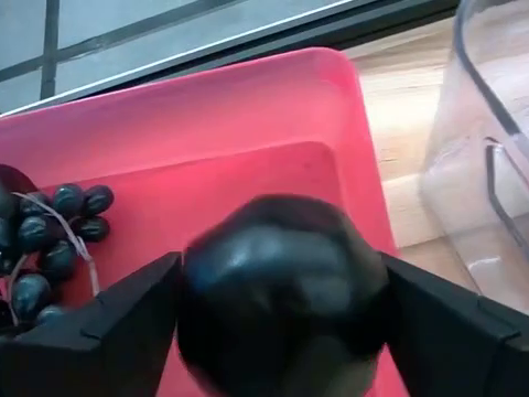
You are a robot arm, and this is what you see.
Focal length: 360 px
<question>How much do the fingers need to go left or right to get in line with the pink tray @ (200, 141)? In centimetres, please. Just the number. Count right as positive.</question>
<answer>-3.8</answer>
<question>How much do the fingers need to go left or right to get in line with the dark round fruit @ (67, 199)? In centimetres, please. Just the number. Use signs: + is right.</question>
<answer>-10.9</answer>
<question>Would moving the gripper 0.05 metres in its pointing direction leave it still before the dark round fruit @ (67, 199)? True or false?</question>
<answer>True</answer>
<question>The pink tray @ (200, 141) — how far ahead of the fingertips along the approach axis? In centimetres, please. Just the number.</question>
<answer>12.9</answer>
